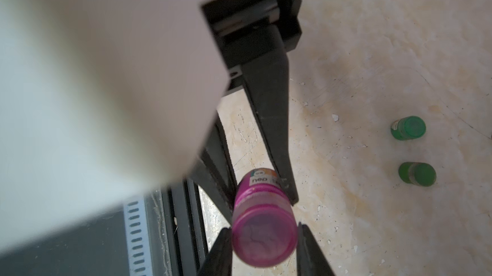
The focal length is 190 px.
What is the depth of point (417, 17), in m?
0.35
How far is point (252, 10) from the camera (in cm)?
7.8
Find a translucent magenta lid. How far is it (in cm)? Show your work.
Pixel: (264, 238)
Edge pixels: (264, 204), (264, 267)
Apparent size = 267 - 204 = 63 px
Actual size ≈ 3.1 cm
Distance = focal length * actual size / apparent size = 190 * 3.1 / 63 = 9.3 cm
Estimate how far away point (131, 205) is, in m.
0.33
